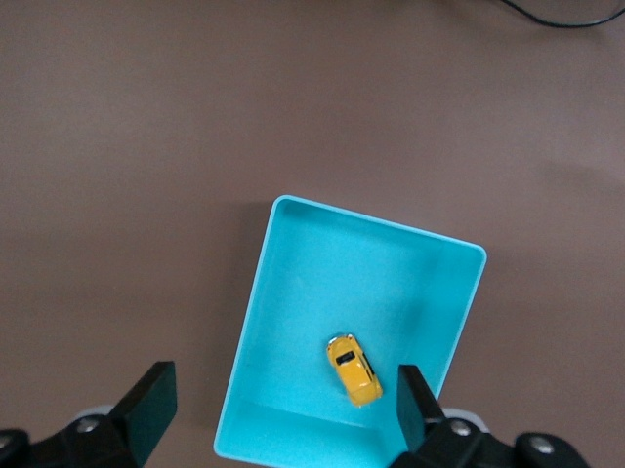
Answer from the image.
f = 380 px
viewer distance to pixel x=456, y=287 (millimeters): 465
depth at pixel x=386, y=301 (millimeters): 522
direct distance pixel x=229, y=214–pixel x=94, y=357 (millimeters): 281
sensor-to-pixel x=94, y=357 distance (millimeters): 524
